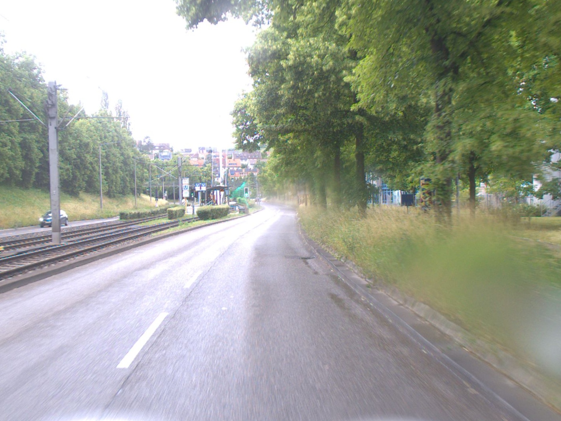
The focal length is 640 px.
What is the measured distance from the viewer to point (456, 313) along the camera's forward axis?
7.96 metres

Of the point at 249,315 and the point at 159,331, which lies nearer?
the point at 159,331

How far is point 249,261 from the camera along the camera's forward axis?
694 inches

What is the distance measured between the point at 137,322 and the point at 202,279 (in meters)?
4.96

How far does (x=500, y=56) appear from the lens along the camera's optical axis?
39.8ft

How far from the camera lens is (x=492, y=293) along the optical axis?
692 cm

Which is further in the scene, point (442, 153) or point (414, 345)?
point (442, 153)

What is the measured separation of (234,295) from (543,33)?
641 centimetres

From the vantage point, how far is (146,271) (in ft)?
49.0

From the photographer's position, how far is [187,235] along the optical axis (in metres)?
31.7

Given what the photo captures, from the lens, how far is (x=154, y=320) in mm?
8659

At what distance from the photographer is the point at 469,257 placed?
8.64 m

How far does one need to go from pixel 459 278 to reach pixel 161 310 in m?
4.25

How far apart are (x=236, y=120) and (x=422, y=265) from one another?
22.1 metres

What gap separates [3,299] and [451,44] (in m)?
8.68

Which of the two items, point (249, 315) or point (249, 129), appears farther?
point (249, 129)

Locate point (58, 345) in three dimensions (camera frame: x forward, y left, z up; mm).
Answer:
(7003, 2461, -1427)

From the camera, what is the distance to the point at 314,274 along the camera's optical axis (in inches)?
581

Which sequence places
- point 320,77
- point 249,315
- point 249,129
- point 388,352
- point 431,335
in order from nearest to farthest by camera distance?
1. point 388,352
2. point 431,335
3. point 249,315
4. point 320,77
5. point 249,129

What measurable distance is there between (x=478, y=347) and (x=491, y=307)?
438mm

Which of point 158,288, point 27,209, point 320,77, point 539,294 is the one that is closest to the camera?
point 539,294

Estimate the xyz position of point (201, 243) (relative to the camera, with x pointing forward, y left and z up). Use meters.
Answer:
(25.62, 3.19, -1.25)

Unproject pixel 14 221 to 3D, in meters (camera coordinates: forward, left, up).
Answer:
(55.47, 23.37, -0.88)
